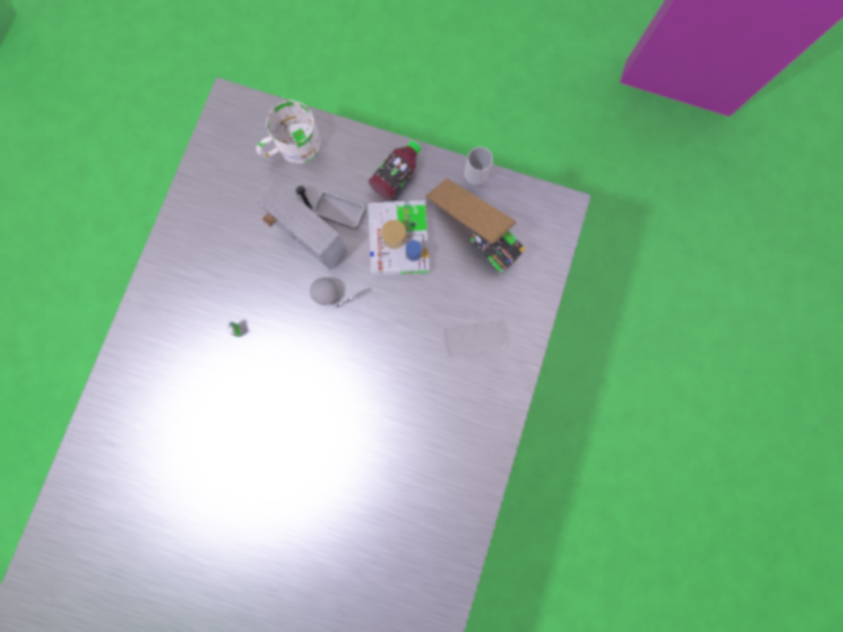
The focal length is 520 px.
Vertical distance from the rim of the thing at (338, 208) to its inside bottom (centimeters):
1.6
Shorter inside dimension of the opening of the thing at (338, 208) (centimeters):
4.5
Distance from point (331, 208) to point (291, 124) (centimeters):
21.3
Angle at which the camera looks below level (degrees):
81
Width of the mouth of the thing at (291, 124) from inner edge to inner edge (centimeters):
9.2
